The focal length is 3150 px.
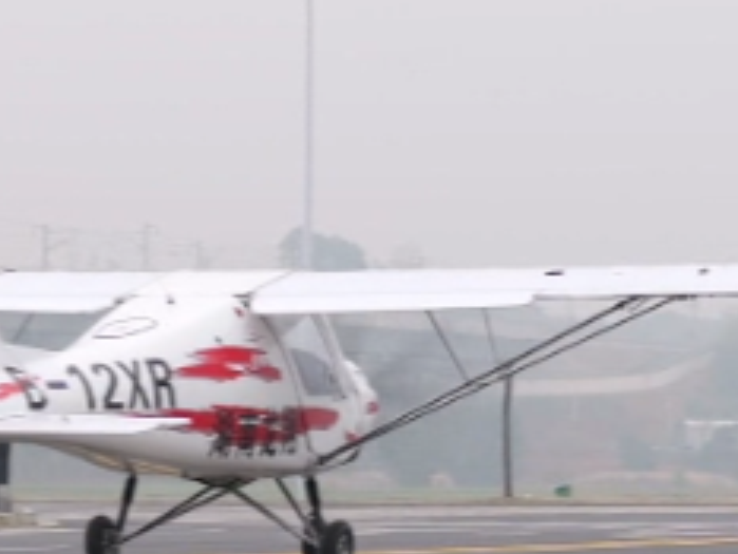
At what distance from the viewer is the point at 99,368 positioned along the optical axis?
21.1m

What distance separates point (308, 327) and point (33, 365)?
11.7 feet

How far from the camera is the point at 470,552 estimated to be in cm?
2977

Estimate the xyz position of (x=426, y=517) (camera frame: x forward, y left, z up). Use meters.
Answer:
(51.14, -0.93, -3.91)

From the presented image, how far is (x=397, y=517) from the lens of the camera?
51.0 meters

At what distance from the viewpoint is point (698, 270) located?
2350cm

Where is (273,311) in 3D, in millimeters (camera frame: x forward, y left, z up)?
(22931, 692, -254)

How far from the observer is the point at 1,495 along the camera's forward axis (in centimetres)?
4388

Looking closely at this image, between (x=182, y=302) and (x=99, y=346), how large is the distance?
1.42 m

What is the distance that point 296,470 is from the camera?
23.5 m

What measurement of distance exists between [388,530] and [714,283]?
58.8 ft

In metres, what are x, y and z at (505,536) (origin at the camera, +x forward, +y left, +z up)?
(36.39, -1.57, -3.00)

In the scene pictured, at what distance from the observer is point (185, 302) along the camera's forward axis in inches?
895

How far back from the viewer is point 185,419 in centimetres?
2173

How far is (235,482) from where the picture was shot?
76.0ft
